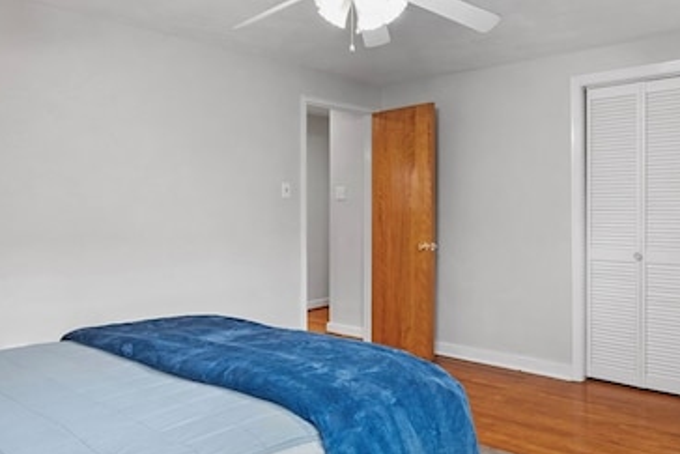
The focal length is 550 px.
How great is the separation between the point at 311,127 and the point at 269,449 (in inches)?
252

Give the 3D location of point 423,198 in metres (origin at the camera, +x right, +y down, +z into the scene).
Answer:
(0.72, -0.24, 4.62)

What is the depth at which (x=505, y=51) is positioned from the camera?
12.9ft

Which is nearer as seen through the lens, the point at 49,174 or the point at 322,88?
the point at 49,174

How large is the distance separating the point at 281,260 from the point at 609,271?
250 centimetres

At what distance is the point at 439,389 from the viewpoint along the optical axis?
1.75 metres

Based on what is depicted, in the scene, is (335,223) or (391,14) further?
(335,223)

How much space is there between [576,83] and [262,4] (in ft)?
7.45

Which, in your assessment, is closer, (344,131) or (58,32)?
(58,32)

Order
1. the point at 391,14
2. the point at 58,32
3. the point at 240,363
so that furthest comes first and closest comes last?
the point at 58,32 > the point at 391,14 > the point at 240,363

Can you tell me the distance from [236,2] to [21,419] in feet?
7.89

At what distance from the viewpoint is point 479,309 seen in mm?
4566

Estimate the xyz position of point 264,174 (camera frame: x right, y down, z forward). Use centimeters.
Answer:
(-55, -41, 437)

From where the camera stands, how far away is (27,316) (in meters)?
3.43

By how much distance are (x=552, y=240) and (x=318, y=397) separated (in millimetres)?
3034

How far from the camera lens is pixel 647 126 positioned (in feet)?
11.6

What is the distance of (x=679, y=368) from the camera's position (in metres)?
3.46

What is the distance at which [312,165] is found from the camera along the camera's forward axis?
7525 millimetres

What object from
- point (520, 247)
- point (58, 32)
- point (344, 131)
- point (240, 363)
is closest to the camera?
point (240, 363)

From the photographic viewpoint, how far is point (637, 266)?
365 centimetres

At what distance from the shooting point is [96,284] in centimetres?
366

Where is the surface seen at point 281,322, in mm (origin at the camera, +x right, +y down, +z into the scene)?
(-422, 732, 4475)

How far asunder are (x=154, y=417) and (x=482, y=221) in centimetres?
345
